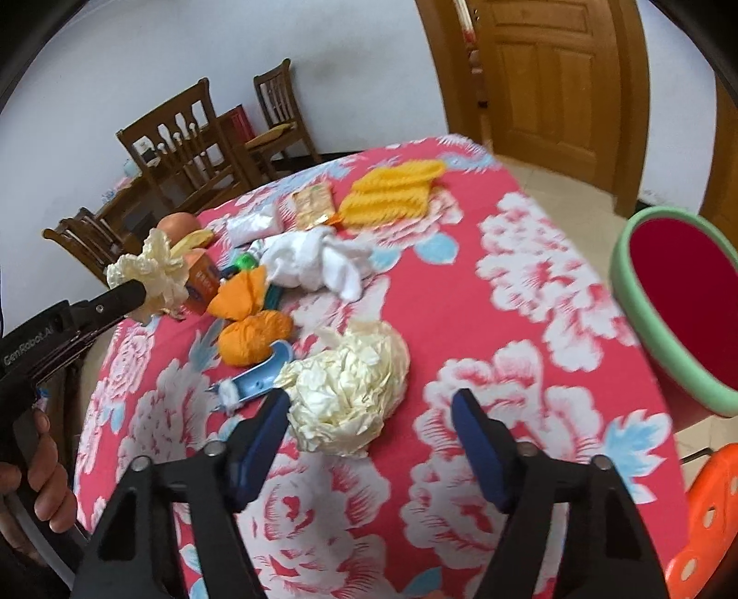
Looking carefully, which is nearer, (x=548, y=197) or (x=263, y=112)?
(x=548, y=197)

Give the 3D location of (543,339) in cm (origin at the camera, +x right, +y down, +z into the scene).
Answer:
(10.0, 1.1, 14.1)

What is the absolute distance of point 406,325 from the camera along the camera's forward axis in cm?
17.4

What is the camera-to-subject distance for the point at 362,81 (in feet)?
3.732

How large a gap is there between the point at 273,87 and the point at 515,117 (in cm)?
150.4

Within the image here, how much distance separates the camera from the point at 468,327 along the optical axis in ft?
0.527

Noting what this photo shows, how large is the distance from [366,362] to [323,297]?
0.324ft

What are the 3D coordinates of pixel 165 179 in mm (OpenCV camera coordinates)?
(-801, -559, 796)

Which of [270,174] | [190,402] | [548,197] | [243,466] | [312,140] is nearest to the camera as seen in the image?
[243,466]

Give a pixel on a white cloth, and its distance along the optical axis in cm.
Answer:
[314, 258], 18.4 cm

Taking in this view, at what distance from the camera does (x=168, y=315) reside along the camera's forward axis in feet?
0.883

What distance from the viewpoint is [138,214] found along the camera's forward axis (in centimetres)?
153.8

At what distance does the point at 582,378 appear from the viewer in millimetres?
119

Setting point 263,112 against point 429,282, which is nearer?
point 429,282

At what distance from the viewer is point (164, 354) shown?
0.230 metres

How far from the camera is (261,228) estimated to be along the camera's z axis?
0.924 feet

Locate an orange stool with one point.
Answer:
[711,516]

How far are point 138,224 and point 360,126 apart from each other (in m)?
1.760

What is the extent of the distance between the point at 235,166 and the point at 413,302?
122.3cm
